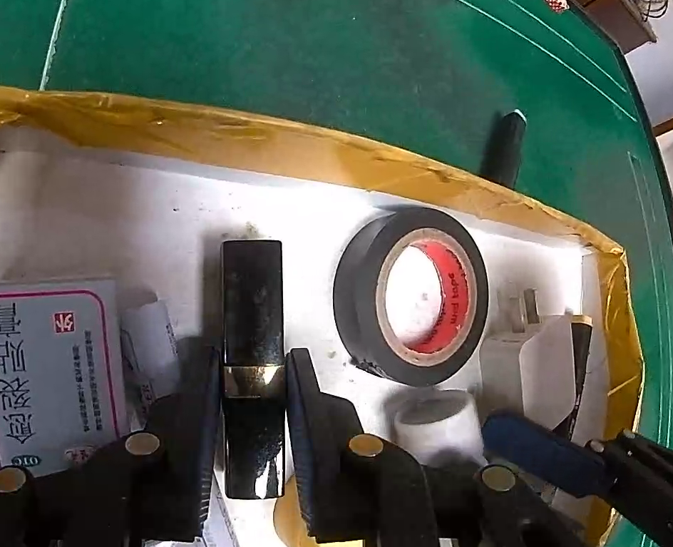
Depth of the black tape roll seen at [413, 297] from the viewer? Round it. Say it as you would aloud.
seventeen centimetres
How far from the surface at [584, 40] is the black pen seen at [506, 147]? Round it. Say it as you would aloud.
thirty-six centimetres
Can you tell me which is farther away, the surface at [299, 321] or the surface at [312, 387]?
the surface at [299, 321]
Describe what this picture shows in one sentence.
A gripper's dark jaws are on either side of a glossy black stick with a gold band, in a white box edged with shiny yellow-brown tape that also holds a roll of black tape and a box with Chinese writing, on a green surface.
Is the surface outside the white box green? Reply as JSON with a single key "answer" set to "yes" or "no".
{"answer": "yes"}
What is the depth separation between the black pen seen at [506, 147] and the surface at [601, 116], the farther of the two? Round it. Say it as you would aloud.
fifteen centimetres
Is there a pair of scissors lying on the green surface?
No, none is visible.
